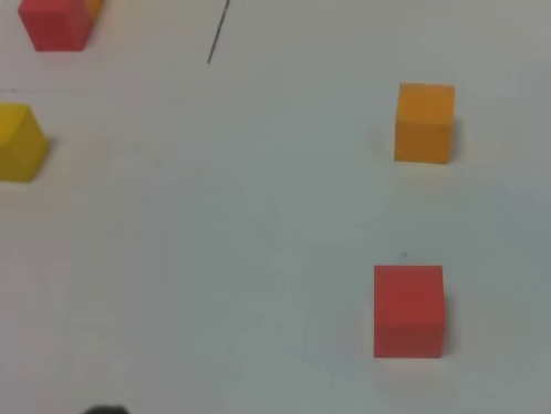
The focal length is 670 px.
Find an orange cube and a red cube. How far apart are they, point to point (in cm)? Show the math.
Orange cube: at (426, 123), depth ≈ 47.5 cm
Red cube: at (408, 311), depth ≈ 37.2 cm
Offset in the image plane ≈ 12.7 cm
Depth offset = 47.5 - 37.2 = 10.3 cm
Straight-line distance = √(offset in the image plane² + depth offset²) = √(12.7² + 10.3²) = 16.4 cm
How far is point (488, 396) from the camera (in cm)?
38.6
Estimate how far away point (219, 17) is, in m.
0.62
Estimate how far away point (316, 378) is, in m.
0.39
